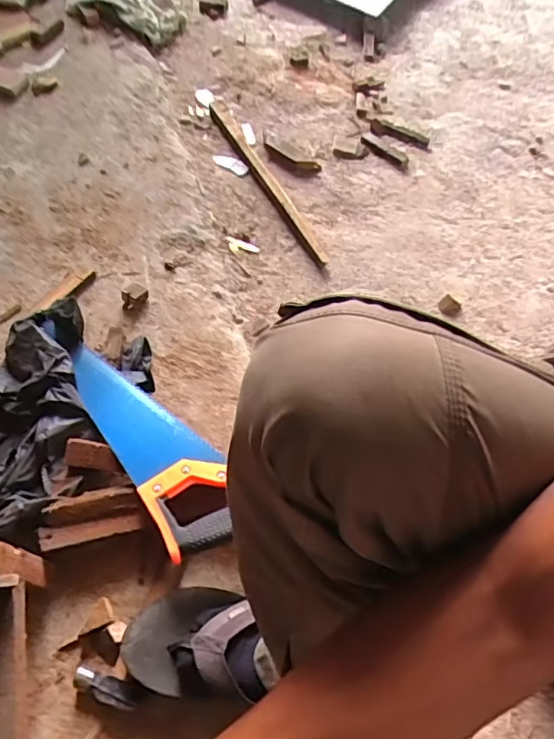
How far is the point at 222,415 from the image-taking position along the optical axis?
0.761 m

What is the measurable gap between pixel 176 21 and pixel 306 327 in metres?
1.216

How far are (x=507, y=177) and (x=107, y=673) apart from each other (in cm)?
106.3

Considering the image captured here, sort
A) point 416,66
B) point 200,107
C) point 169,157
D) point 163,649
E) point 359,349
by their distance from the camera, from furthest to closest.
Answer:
point 416,66 > point 200,107 > point 169,157 > point 163,649 > point 359,349

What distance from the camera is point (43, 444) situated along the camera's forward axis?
2.175ft

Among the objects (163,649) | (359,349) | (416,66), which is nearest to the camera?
(359,349)

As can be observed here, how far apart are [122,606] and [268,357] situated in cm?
48.0

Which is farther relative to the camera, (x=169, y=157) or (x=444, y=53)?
(x=444, y=53)

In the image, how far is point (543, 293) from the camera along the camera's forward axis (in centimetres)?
93.3

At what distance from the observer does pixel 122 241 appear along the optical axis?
0.901 meters

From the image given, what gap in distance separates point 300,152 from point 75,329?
0.576 metres

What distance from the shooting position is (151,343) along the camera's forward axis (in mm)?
810

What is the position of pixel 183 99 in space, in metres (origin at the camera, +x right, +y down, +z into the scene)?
(-0.187, -0.538, 1.099)

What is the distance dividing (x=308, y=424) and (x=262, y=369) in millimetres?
45

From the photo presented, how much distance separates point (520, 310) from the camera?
35.65 inches

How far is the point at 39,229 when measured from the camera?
90.7 cm

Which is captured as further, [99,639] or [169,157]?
[169,157]

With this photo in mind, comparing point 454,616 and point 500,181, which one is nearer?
point 454,616

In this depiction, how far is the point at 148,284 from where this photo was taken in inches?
33.58

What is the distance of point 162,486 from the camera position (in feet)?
2.081

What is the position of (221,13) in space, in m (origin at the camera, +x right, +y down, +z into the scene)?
(-0.128, -0.820, 1.268)

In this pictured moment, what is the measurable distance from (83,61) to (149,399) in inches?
31.78

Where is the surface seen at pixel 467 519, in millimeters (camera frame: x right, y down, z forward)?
(99, 78, 287)
